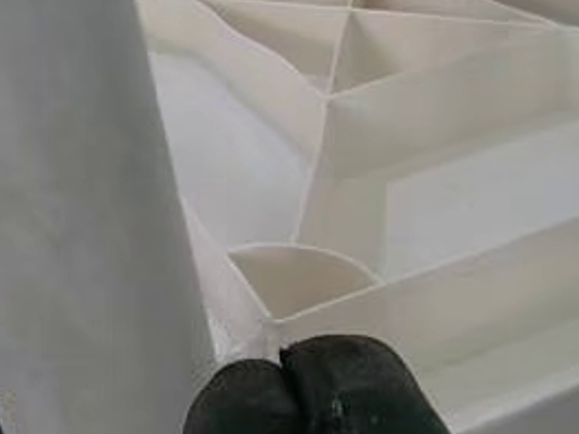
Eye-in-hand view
**Question:** How far from the camera would you say point (71, 177) is? I need it in cm.
**Answer:** 11.0

**Question:** How far from the camera would you say point (78, 42) is? I need it in cm.
**Answer:** 10.6

**Question:** How far from the camera would you say point (379, 386) is? I need it in cm.
**Answer:** 8.0

**Question:** How far from the camera would you say point (29, 60) is? I need it in cm.
**Answer:** 10.4

**Question:** How far from the camera would you say point (84, 386) is? I need it in cm.
**Answer:** 12.4

